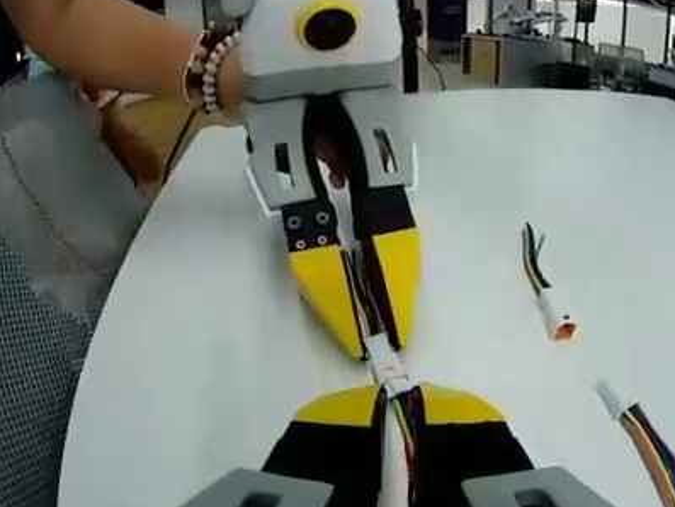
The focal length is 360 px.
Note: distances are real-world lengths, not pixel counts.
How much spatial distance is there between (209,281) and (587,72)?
16.324 feet

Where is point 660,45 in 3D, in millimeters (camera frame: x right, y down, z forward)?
(4557, -3016, 2920)

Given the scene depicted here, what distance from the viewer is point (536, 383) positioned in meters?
0.12

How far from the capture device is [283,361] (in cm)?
15.4

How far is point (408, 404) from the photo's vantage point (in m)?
0.12

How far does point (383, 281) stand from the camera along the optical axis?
0.473ft

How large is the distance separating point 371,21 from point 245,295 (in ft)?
0.49

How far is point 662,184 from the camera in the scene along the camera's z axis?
0.775ft

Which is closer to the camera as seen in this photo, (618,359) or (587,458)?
(587,458)

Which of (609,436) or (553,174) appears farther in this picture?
(553,174)

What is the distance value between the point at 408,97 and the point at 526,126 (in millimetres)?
227

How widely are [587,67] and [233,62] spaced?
4.97 m

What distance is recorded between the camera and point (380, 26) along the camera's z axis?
0.14 metres

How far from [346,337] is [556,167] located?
0.27 meters

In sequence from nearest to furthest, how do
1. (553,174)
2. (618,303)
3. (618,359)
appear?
1. (618,359)
2. (618,303)
3. (553,174)

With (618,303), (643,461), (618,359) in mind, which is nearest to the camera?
(643,461)

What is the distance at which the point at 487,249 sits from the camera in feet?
0.65

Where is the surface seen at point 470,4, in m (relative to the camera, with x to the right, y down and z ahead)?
(2.110, -4.244, 4.733)

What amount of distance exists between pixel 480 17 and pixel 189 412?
6.62 meters

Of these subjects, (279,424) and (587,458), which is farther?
(279,424)

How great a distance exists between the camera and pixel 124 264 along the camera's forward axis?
23.4 centimetres

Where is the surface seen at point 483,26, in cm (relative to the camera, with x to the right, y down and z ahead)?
(227.9, -372.9, 467.7)

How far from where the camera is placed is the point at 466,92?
1.894 ft
